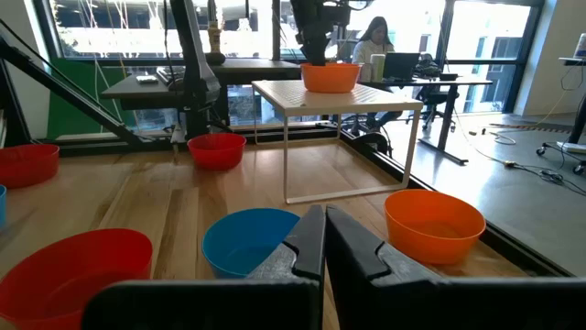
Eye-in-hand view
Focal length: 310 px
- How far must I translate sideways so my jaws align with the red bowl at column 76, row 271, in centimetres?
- My estimate is 24.6 centimetres to the left.
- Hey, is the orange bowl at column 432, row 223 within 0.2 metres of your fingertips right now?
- nope
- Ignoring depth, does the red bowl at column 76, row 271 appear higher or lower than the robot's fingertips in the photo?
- In the photo, the red bowl at column 76, row 271 appears lower than the robot's fingertips.
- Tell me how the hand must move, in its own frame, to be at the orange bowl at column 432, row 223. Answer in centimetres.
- It's 17.3 centimetres to the right, 16.4 centimetres down and 27.2 centimetres forward.
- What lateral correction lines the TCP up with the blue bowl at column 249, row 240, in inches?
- 2.9 inches to the left, roughly.
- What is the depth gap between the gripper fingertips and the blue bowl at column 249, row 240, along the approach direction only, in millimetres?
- Something like 224 millimetres.
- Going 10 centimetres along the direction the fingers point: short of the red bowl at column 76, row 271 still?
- yep
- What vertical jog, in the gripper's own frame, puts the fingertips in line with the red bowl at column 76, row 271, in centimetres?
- The up/down offset of the red bowl at column 76, row 271 from the tool axis, in the gripper's own frame, is 15.8 centimetres down.
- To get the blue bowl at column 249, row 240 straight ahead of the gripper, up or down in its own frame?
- For pointing at the blue bowl at column 249, row 240, the required vertical shift in the end effector's frame is down.
